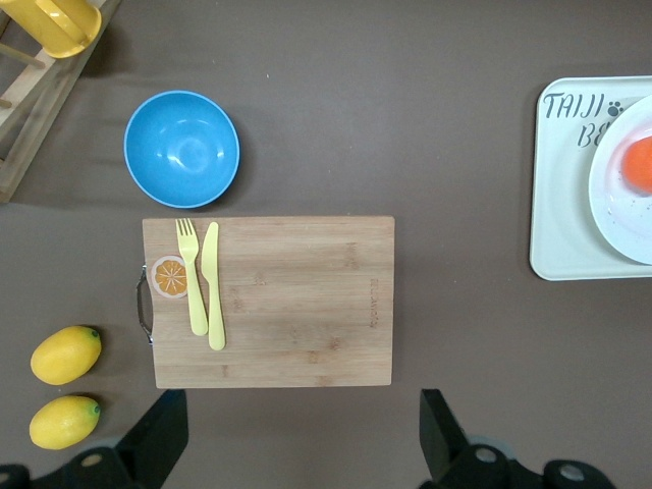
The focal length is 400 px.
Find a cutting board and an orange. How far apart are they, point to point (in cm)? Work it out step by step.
Cutting board: at (307, 282), depth: about 52.7 cm
Orange: at (637, 162), depth: about 49.7 cm
Offset in the image plane: about 44.8 cm
Depth offset = 52.7 - 49.7 = 3.0 cm
Distance = sqrt(offset in the image plane^2 + depth offset^2) = sqrt(44.8^2 + 3.0^2) = 44.9 cm
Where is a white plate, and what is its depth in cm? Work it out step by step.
Position in the image: (621, 209)
Edges: (620, 116), (620, 251)
Size in the image = 251 - 116 = 135 px
Actual size: about 17.8 cm
Depth = focal length * actual size / size in the image = 400 * 17.8 / 135 = 52.7 cm
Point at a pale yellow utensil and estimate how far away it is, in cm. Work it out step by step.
Position in the image: (188, 245)
Edges: (184, 219), (201, 334)
Size in the image = sqrt((201 - 184)^2 + (334 - 219)^2) = 116 px
Actual size: about 15.5 cm
Depth = focal length * actual size / size in the image = 400 * 15.5 / 116 = 53.4 cm
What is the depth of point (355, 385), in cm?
55.1
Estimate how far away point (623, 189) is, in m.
0.526
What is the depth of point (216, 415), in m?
0.568
